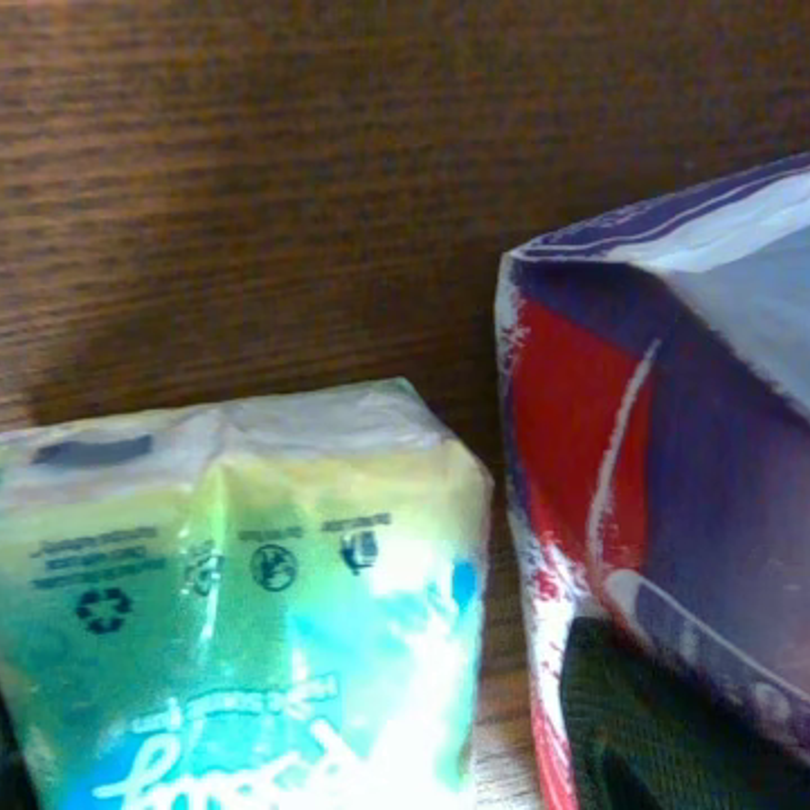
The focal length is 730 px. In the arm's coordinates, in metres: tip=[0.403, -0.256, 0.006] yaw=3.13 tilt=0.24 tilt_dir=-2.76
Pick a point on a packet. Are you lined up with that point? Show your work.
Packet: at (221, 552)
Spot straight below the gripper: (310, 665)
Error right in the image: about -0.012 m
Error up in the image: about 0.031 m
Image right, in the arm's axes = (cos(yaw), sin(yaw)) = (cos(3.13), sin(3.13)) = (-1.000, 0.012)
Image up, in the arm's axes = (-sin(yaw), cos(yaw)) = (-0.012, -1.000)
Move = error right * image right + error up * image up = -0.012 * (-1.000, 0.012) + 0.031 * (-0.012, -1.000) = (0.012, -0.031) m
New position = tip + move = (0.403, -0.256) + (0.012, -0.031) = (0.415, -0.287) m
Distance to move = sqrt(0.012^2 + (-0.031)^2) = 0.033 m
Lined up (within 0.02 m)? 0.033 >= 0.02, so no
